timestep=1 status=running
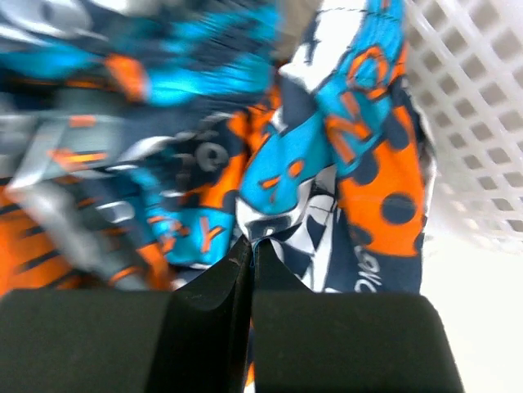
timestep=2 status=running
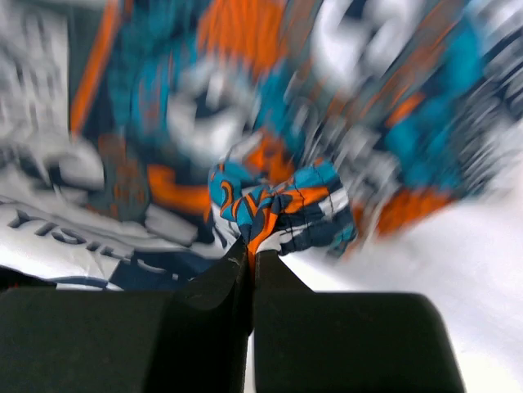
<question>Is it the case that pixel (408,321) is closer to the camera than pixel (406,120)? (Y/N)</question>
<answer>Y.</answer>
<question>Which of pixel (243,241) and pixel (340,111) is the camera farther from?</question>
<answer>pixel (340,111)</answer>
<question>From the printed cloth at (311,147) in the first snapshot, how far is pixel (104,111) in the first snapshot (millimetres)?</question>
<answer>88</answer>
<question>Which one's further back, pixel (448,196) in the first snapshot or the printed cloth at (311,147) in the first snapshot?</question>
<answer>pixel (448,196) in the first snapshot</answer>
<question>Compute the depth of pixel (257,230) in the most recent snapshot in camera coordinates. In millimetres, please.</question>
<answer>134</answer>
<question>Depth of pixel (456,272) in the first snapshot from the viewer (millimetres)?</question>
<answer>208</answer>
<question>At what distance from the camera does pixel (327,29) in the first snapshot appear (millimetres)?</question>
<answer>112</answer>
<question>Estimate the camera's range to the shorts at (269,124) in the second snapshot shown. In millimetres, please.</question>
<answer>269</answer>
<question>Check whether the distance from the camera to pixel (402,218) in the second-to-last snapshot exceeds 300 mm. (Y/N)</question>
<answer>N.</answer>
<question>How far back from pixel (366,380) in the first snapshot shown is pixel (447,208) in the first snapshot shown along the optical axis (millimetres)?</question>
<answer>169</answer>
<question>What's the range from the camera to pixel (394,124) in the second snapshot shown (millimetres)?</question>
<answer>257</answer>
